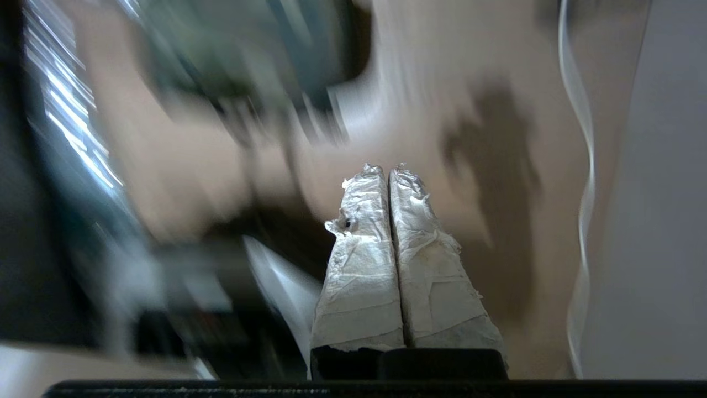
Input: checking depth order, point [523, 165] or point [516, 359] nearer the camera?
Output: point [523, 165]
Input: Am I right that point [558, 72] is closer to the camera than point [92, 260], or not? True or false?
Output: True.
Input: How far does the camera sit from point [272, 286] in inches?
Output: 22
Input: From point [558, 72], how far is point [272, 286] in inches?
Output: 25
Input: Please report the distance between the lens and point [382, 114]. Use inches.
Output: 28
